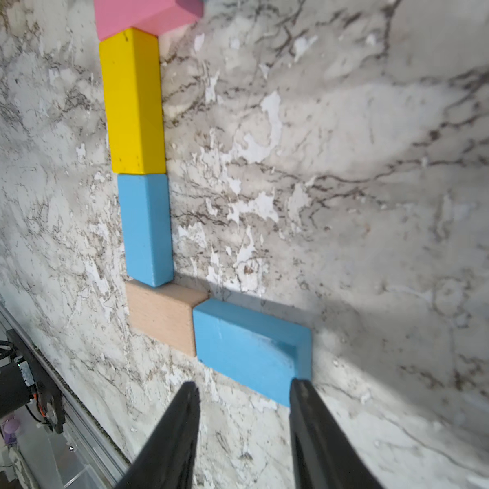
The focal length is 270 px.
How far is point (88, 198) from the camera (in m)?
0.213
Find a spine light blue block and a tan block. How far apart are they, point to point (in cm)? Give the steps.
Spine light blue block: at (251, 345), depth ~ 11.7 cm
Tan block: at (161, 306), depth ~ 15.2 cm
Gap in the image plane ~ 4.9 cm
Depth gap = 15.2 - 11.7 = 3.5 cm
Straight-line distance = sqrt(gap in the image plane**2 + depth gap**2) = sqrt(4.9**2 + 3.5**2) = 6.0 cm
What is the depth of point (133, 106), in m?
0.132
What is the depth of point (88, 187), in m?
0.209
